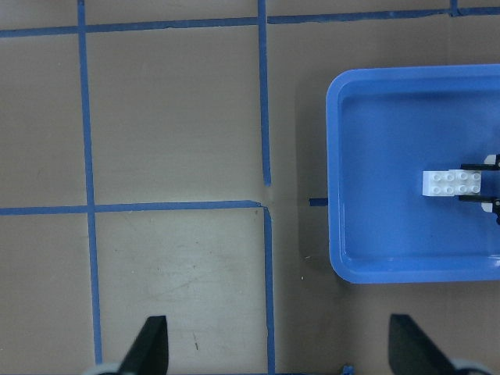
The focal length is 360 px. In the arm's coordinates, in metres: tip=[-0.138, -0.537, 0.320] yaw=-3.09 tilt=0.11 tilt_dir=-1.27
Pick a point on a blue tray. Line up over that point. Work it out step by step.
Blue tray: at (400, 123)
Going straight down, the gripper lands at: (270, 229)
Gap right in the image ≈ 0.172 m
Gap up in the image ≈ 0.137 m
Image right, in the arm's axes = (cos(yaw), sin(yaw)) = (cos(-3.09), sin(-3.09)) = (-0.999, -0.052)
Image up, in the arm's axes = (-sin(yaw), cos(yaw)) = (0.052, -0.999)
Move = gap right × image right + gap up × image up = 0.172 × (-0.999, -0.052) + 0.137 × (0.052, -0.999) = (-0.165, -0.146) m
Goal = tip + move = (-0.138, -0.537) + (-0.165, -0.146) = (-0.303, -0.683) m
Length of the move = √((-0.165)² + (-0.146)²) = 0.220 m
Lined up before the move (within 0.02 m)? 0.220 ≥ 0.02, so no
